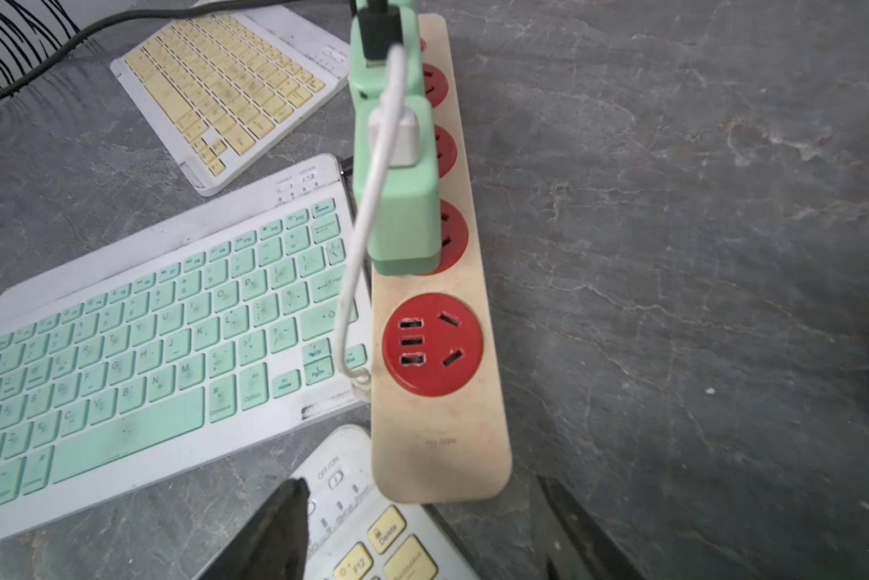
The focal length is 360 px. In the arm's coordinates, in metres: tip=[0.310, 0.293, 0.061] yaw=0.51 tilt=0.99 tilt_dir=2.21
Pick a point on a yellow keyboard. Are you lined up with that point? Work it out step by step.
Yellow keyboard: at (383, 561)
Going straight down, the gripper lands at: (432, 497)
Offset right in the image ≈ -0.023 m
Offset up in the image ≈ -0.018 m
Image right, in the arm's axes = (cos(yaw), sin(yaw)) = (cos(0.51), sin(0.51)) = (0.873, 0.488)
Image up, in the arm's axes = (-sin(yaw), cos(yaw)) = (-0.488, 0.873)
Move = offset right * image right + offset up * image up = -0.023 * (0.873, 0.488) + (-0.018) * (-0.488, 0.873) = (-0.011, -0.027) m
Goal = tip + move = (0.310, 0.293) + (-0.011, -0.027) = (0.299, 0.266) m
Length of the move = sqrt((-0.011)^2 + (-0.027)^2) = 0.029 m
Lined up (within 0.02 m)? 0.029 >= 0.02, so no
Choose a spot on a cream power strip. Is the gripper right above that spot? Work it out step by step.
Cream power strip: at (441, 453)
Going straight down, the gripper lands at: (432, 497)
Offset right in the image ≈ 0.003 m
Offset up in the image ≈ 0.012 m
Image right, in the arm's axes = (cos(yaw), sin(yaw)) = (cos(0.51), sin(0.51)) = (0.873, 0.488)
Image up, in the arm's axes = (-sin(yaw), cos(yaw)) = (-0.488, 0.873)
Move = offset right * image right + offset up * image up = 0.003 * (0.873, 0.488) + 0.012 * (-0.488, 0.873) = (-0.003, 0.012) m
Goal = tip + move = (0.310, 0.293) + (-0.003, 0.012) = (0.307, 0.305) m
Length of the move = sqrt((-0.003)^2 + 0.012^2) = 0.012 m
Lined up (within 0.02 m)? 0.012 < 0.02, so yes
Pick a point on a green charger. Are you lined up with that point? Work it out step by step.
Green charger: at (405, 230)
Going straight down, the gripper lands at: (432, 497)
Offset right in the image ≈ -0.003 m
Offset up in the image ≈ 0.072 m
Image right, in the arm's axes = (cos(yaw), sin(yaw)) = (cos(0.51), sin(0.51)) = (0.873, 0.488)
Image up, in the arm's axes = (-sin(yaw), cos(yaw)) = (-0.488, 0.873)
Move = offset right * image right + offset up * image up = -0.003 * (0.873, 0.488) + 0.072 * (-0.488, 0.873) = (-0.038, 0.061) m
Goal = tip + move = (0.310, 0.293) + (-0.038, 0.061) = (0.272, 0.354) m
Length of the move = sqrt((-0.038)^2 + 0.061^2) = 0.072 m
Lined up (within 0.02 m)? 0.072 >= 0.02, so no
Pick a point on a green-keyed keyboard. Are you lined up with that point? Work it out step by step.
Green-keyed keyboard: at (199, 341)
Going straight down, the gripper lands at: (432, 497)
Offset right in the image ≈ -0.129 m
Offset up in the image ≈ 0.067 m
Image right, in the arm's axes = (cos(yaw), sin(yaw)) = (cos(0.51), sin(0.51)) = (0.873, 0.488)
Image up, in the arm's axes = (-sin(yaw), cos(yaw)) = (-0.488, 0.873)
Move = offset right * image right + offset up * image up = -0.129 * (0.873, 0.488) + 0.067 * (-0.488, 0.873) = (-0.145, -0.004) m
Goal = tip + move = (0.310, 0.293) + (-0.145, -0.004) = (0.165, 0.289) m
Length of the move = sqrt((-0.145)^2 + (-0.004)^2) = 0.145 m
Lined up (within 0.02 m)? 0.145 >= 0.02, so no
